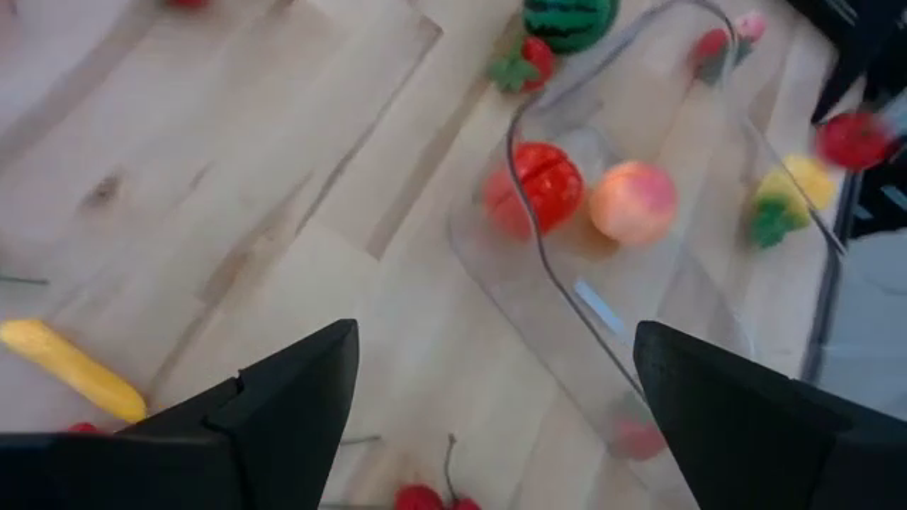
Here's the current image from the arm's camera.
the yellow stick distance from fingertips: 19 cm
